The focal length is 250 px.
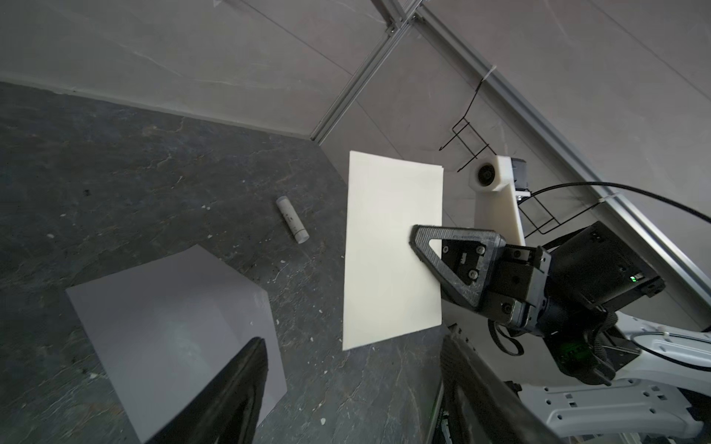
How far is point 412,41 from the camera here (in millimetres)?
717

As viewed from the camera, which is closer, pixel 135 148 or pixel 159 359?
pixel 159 359

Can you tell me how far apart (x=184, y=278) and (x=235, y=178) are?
0.22 metres

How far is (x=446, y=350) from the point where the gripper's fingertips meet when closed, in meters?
0.03

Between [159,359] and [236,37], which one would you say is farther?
[236,37]

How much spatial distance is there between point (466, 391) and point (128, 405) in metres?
0.30

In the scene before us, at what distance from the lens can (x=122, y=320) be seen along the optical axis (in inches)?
10.00

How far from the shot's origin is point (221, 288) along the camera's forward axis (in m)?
0.34

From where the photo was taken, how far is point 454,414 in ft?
0.27

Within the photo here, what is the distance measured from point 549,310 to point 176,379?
0.38 m

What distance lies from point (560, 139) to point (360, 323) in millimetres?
638

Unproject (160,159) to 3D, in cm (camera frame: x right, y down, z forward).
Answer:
(-31.1, -7.6, 39.8)

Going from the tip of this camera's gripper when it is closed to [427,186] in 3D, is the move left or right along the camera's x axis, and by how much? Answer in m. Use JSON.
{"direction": "right", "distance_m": 0.062}

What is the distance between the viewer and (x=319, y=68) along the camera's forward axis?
66.8 cm

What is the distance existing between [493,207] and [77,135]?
1.721 ft

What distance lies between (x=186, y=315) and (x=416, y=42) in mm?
799

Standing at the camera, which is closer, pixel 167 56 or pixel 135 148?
pixel 135 148

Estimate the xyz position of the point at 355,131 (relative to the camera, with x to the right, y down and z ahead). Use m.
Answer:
(0.002, -0.250, 0.841)

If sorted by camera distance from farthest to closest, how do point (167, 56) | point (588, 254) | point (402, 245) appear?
point (167, 56)
point (588, 254)
point (402, 245)

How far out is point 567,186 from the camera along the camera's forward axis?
561mm

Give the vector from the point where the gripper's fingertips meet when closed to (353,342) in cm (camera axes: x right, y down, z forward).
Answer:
(-0.1, 3.5, 8.0)

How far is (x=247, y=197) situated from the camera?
47.8 centimetres

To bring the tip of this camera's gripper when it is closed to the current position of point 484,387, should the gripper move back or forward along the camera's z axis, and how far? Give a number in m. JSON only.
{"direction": "back", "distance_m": 0.029}

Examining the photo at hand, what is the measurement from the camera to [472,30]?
64.1cm

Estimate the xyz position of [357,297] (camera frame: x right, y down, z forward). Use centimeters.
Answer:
(0.2, 5.8, 17.6)

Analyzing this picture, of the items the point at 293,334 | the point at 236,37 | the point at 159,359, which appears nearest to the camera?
the point at 159,359

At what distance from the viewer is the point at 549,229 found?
0.60 meters
